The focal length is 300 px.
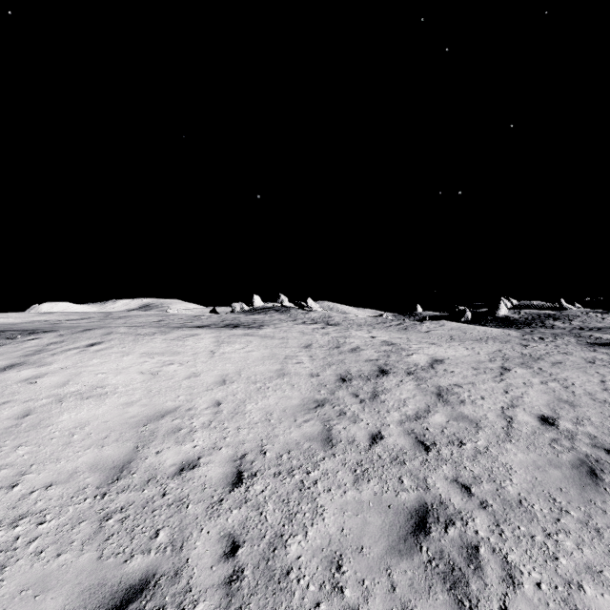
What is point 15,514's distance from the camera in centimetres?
451

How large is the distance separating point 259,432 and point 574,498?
6043mm

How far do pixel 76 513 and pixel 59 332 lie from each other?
978 centimetres

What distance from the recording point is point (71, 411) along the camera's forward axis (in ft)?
23.2

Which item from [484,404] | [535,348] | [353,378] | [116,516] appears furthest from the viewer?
[535,348]

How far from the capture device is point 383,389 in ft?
33.3

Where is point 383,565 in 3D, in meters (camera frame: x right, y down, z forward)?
(1.04, 3.44, 4.02)

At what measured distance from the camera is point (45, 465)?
5.45 meters

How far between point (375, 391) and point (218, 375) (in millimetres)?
5142

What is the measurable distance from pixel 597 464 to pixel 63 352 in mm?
14695

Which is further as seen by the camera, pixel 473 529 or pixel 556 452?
pixel 556 452

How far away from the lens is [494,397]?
9.85 meters

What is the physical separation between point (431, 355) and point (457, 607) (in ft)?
44.5

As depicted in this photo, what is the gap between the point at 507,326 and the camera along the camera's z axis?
1841 inches

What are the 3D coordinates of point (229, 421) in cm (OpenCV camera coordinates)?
(-184, 283, 739)

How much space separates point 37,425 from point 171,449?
297 centimetres

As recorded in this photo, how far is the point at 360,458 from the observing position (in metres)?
6.26

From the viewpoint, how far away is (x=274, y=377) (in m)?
10.3

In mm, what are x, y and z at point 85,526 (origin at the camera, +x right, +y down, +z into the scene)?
(-3177, 3204, 4410)

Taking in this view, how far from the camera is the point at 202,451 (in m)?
6.27

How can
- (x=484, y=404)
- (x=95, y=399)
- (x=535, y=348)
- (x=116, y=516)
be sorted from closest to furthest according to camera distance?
(x=116, y=516), (x=95, y=399), (x=484, y=404), (x=535, y=348)

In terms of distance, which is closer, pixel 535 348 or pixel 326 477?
pixel 326 477

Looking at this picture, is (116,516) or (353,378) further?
(353,378)
